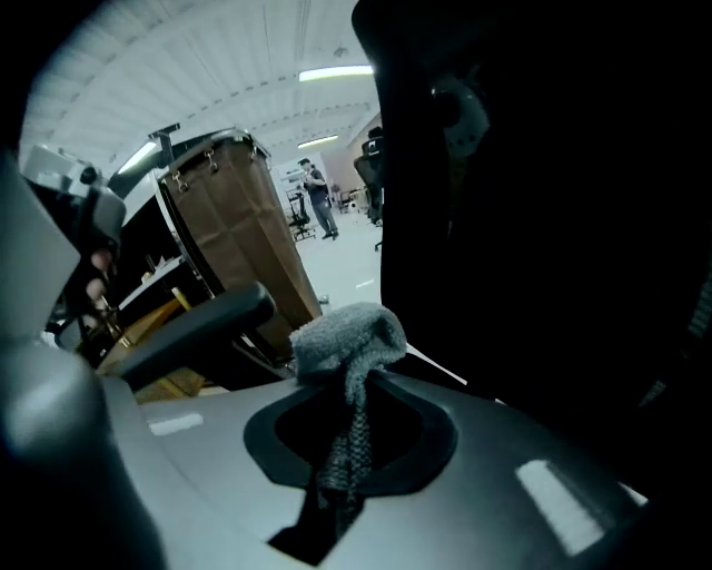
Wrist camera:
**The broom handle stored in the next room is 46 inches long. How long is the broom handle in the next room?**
The broom handle is 46 inches long.

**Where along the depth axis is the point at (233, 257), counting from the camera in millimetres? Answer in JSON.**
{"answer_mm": 509}

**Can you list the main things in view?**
In view are a grey cloth, a smooth grey surface with a dark opening, a brown fabric hamper or bin, a person standing in the background, and ceiling lights.

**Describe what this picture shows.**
A wide-angle view of an indoor room shows a grey cloth at a dark opening in a smooth grey surface, with a large brown fabric bin behind it and a person standing farther back under bright ceiling lights.

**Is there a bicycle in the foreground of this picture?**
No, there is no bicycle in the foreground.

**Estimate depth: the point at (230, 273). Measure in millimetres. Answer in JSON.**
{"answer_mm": 520}

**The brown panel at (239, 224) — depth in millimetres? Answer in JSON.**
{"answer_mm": 477}

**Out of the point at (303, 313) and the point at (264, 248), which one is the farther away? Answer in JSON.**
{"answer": "point at (303, 313)"}

